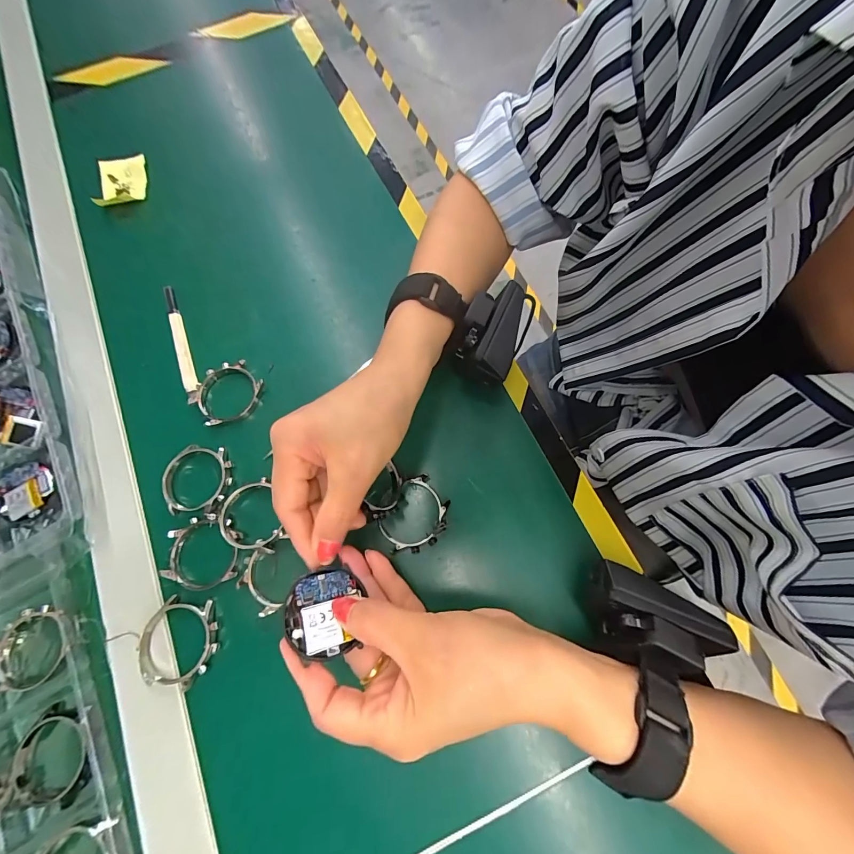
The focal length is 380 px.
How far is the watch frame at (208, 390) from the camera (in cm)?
29.6
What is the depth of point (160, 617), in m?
0.241
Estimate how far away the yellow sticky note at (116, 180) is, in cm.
37.1
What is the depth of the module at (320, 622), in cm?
19.6
